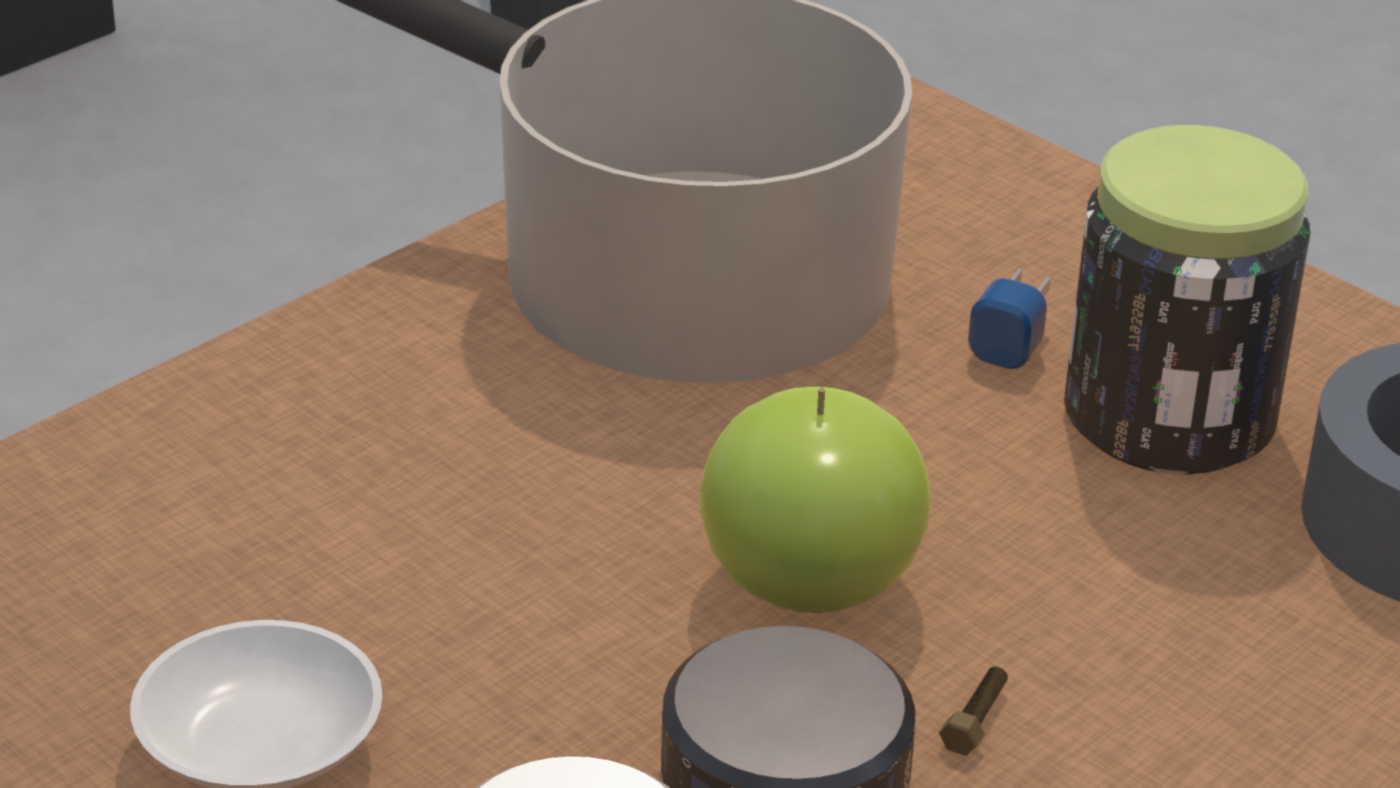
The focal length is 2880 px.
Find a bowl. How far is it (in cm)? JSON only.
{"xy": [256, 704], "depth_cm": 100.1}
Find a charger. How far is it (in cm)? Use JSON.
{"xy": [1008, 321], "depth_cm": 117.4}
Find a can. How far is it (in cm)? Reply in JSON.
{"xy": [786, 715], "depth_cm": 95.7}
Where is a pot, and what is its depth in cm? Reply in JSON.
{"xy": [691, 119], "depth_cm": 129.0}
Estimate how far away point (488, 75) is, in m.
3.28
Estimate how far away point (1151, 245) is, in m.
1.08
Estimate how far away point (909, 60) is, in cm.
333.5
